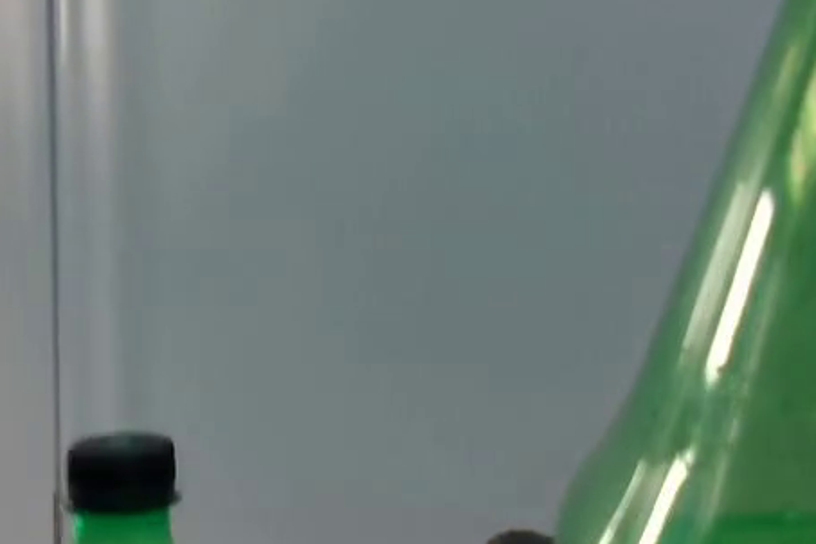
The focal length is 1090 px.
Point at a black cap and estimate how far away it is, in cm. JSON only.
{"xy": [123, 474], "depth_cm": 29.4}
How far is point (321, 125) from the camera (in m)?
0.473
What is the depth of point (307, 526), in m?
0.498
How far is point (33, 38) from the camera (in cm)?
57.6
